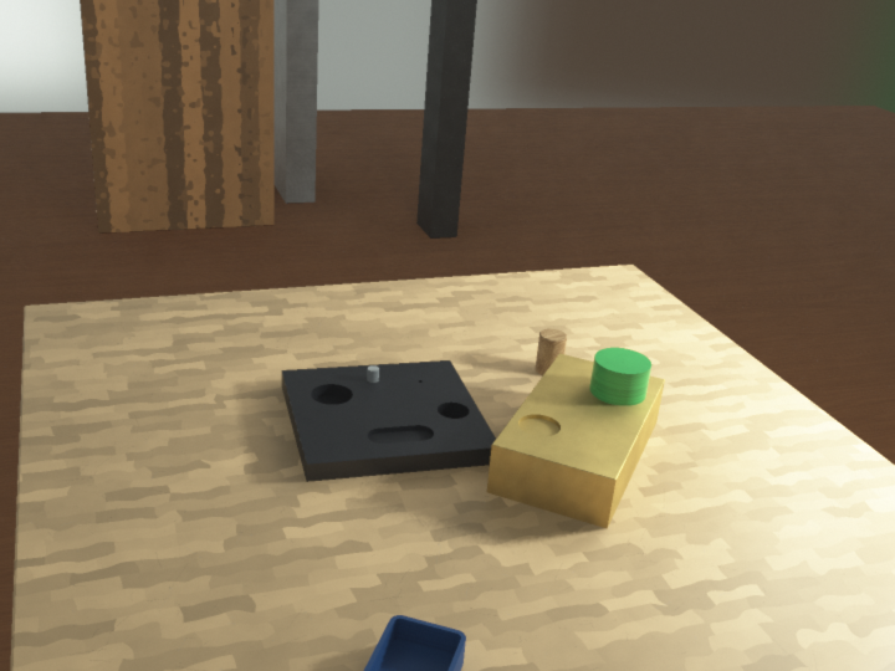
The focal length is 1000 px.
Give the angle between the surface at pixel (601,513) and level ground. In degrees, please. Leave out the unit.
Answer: 90
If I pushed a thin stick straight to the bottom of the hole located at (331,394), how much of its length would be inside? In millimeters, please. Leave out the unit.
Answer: 13
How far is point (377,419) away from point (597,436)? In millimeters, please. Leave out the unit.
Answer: 200
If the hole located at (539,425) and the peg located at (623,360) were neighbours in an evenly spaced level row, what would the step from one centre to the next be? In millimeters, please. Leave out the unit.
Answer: 106
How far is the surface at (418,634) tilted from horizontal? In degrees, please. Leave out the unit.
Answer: 90
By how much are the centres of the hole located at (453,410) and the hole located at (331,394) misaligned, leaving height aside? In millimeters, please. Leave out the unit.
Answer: 116
